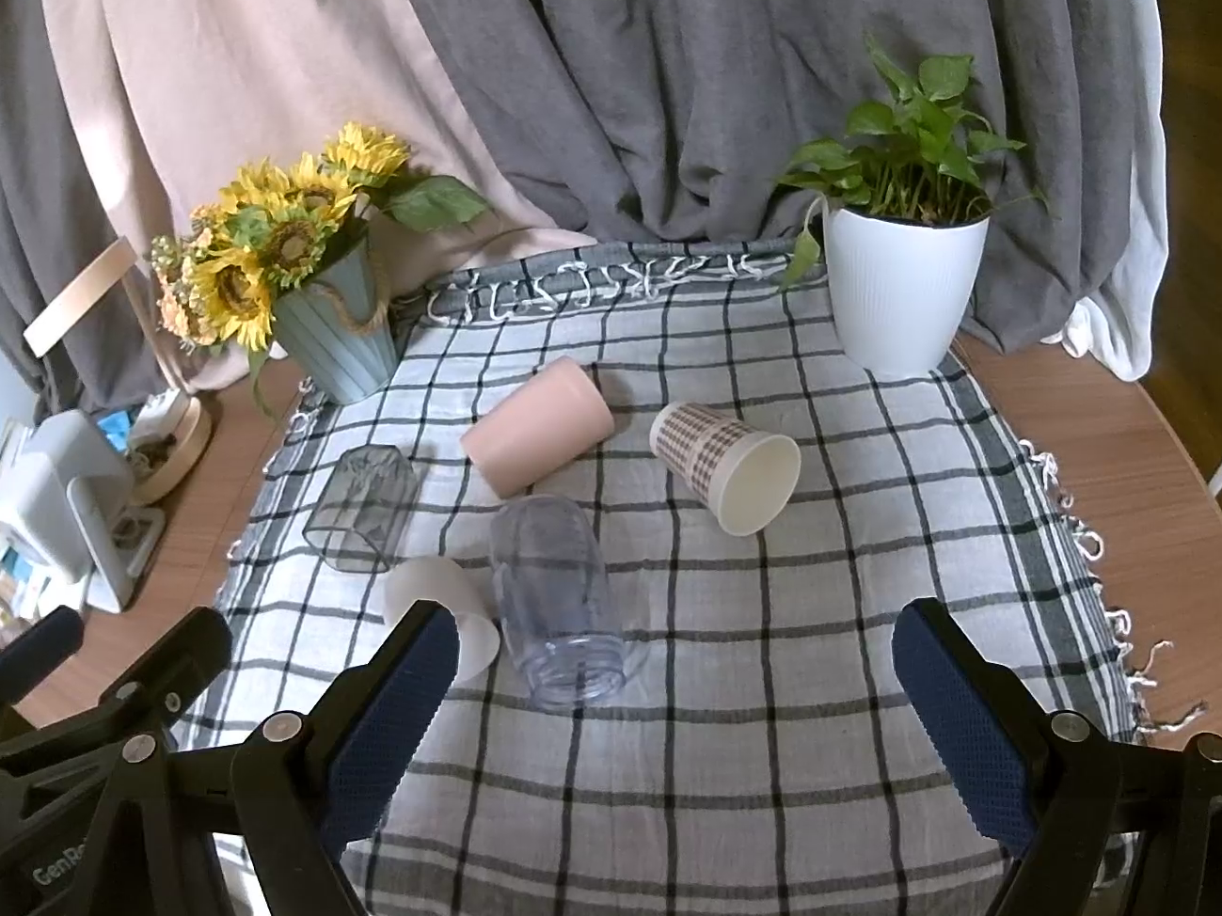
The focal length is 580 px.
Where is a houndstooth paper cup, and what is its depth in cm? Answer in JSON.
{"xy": [741, 470], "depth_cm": 35.9}
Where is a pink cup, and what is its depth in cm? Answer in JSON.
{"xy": [553, 415], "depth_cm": 42.5}
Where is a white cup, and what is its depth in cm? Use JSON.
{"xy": [438, 580], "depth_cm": 33.0}
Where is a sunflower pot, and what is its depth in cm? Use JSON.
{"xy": [334, 322], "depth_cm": 48.9}
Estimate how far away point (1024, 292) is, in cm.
46.9
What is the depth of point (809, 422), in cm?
46.3
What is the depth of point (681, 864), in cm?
25.0
